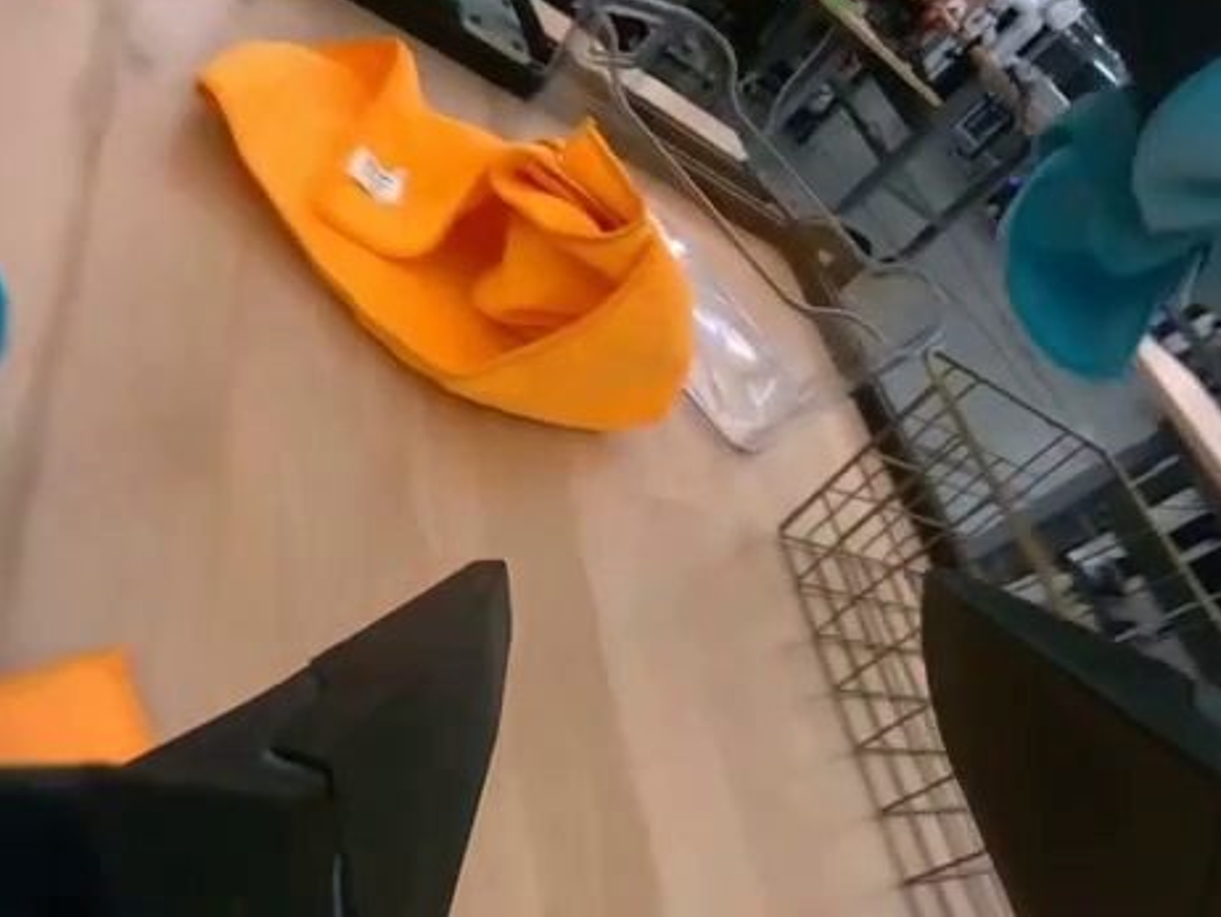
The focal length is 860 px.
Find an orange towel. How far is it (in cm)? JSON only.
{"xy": [479, 239], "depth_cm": 37.2}
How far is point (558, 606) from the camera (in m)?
0.318
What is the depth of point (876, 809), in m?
0.373
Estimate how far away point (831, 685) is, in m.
0.405
